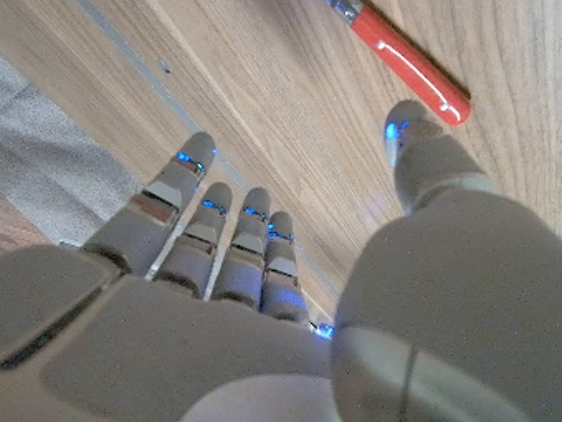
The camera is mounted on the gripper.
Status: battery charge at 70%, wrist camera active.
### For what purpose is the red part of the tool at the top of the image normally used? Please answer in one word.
Holding

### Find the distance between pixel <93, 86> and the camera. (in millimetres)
434 mm.

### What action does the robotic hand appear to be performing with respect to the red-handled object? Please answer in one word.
Reaching

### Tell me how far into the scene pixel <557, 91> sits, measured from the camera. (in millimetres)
184 mm.

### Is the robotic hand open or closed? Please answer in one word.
Open

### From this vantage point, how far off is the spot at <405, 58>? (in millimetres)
200 mm.

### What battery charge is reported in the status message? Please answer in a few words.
70%

